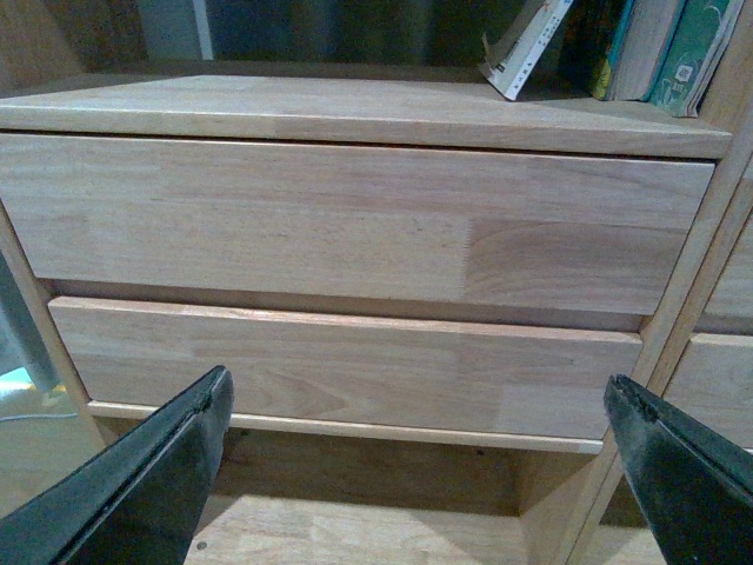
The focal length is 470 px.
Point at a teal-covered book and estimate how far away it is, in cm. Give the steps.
Position in the image: (659, 50)
Opposite edges: (621, 42), (660, 55)
Span in pixels = sqrt((660 - 621)^2 + (55 - 42)^2) = 41 px
Real span: about 3.5 cm
Distance from the camera = focal length * real span / span in pixels = 470 * 3.5 / 41 = 40.1 cm
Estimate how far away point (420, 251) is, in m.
0.382
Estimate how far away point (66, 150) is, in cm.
36.1
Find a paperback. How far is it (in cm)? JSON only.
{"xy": [528, 48], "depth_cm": 38.4}
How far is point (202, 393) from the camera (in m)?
0.087
